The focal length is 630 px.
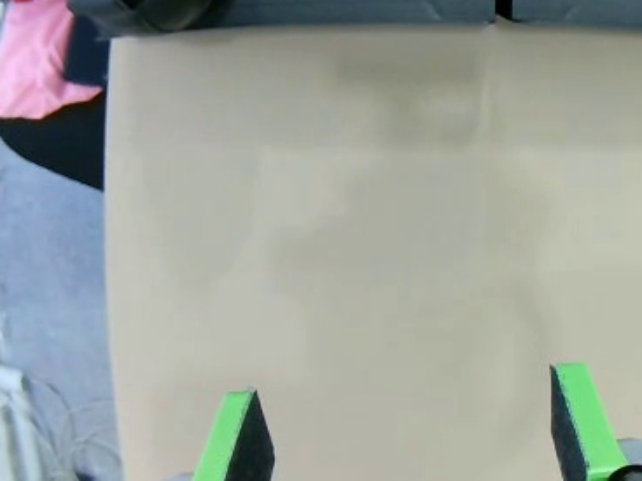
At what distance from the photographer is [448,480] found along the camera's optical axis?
40.1 cm

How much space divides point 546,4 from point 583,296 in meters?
0.180

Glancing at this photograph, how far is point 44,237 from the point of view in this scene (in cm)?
142.8

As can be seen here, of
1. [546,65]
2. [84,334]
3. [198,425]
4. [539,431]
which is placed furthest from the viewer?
[84,334]

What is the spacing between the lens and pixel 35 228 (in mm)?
1430

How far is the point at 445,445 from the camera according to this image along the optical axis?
1.305ft

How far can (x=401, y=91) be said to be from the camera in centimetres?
36.9

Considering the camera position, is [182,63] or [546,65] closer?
[546,65]

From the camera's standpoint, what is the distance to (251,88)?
386 millimetres

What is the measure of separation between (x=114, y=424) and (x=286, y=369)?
1.232 m

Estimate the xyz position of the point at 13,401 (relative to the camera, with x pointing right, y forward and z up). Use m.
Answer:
(-0.827, 1.523, -0.424)

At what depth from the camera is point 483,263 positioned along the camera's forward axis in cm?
37.5

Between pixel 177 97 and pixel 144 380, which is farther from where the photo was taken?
pixel 144 380

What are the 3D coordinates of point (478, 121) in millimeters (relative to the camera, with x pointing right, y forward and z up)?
(92, 363, 71)

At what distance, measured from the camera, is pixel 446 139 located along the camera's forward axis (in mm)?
368

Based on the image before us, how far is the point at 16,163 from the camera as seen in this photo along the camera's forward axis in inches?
55.69

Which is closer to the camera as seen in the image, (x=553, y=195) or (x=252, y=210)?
(x=553, y=195)

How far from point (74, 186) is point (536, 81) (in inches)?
49.23

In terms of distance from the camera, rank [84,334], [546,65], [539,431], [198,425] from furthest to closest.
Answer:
[84,334] > [198,425] > [539,431] > [546,65]

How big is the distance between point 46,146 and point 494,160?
30.00 inches

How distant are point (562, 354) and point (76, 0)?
1.093 ft

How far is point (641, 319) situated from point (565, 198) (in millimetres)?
93

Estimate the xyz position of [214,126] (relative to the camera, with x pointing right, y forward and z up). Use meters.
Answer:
(-0.068, 0.394, 0.071)
